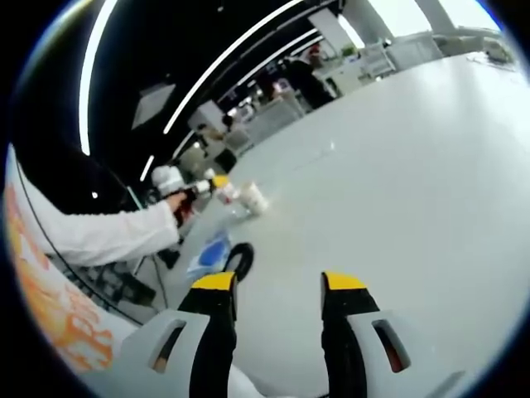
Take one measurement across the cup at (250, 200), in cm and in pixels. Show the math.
Real size ≈ 5.5 cm
Edges: (244, 205), (261, 193)
Apparent size = √((261 - 244)² + (205 - 193)²) = 21 px
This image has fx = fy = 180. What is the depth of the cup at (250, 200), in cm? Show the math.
Distance = focal length · real size / apparent size = 180 · 5.5 / 21 = 47.1 cm
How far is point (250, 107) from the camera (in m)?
3.384
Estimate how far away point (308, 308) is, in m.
0.205
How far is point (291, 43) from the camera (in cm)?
383.9
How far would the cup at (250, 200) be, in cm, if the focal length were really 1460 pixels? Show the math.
Distance = focal length · real size / apparent size = 1460 · 5.5 / 21 = 382.4 cm
